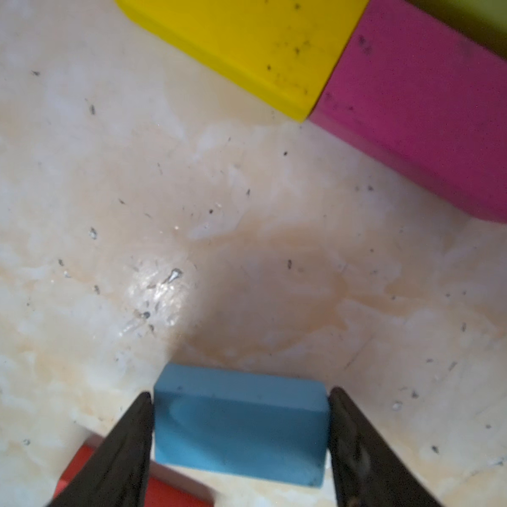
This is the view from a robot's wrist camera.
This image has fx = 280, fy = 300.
How does the arm need to move the fingertips, in the gripper frame, to reach the abutting yellow rectangular block at 246,40?
=> Shift 3 mm right, 100 mm up and 23 mm forward.
Which side of the fingers is the blue rectangular wooden block at 239,430 on, and how far over?
=> About 2 mm right.
At what distance from the camera does the blue rectangular wooden block at 239,430 appear?
=> It's 91 mm away.
